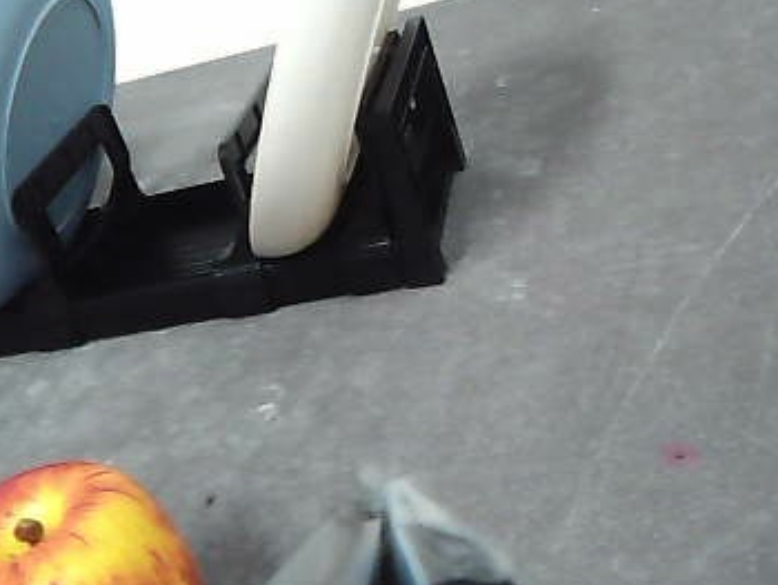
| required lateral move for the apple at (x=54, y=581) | Left. |
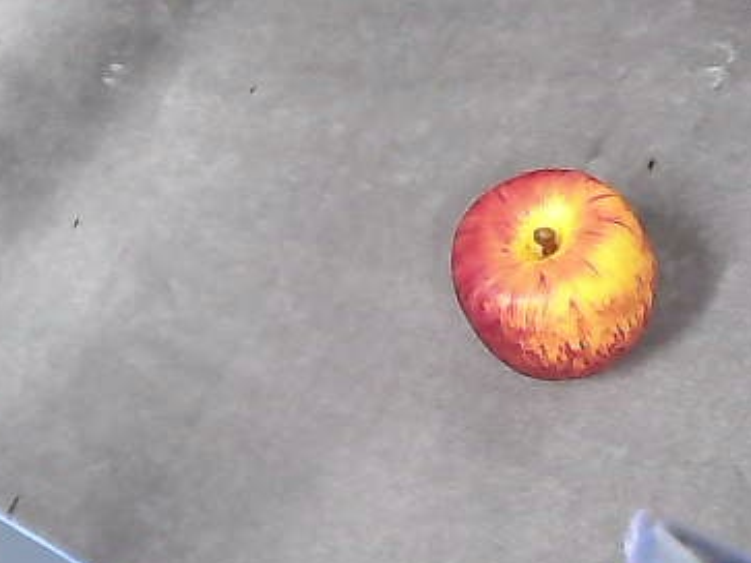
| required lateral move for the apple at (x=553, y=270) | Right. |
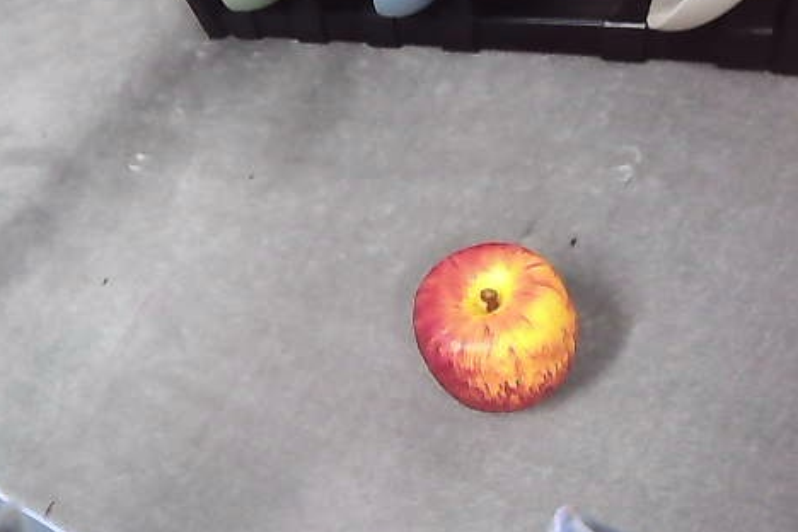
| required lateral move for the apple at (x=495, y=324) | Right. |
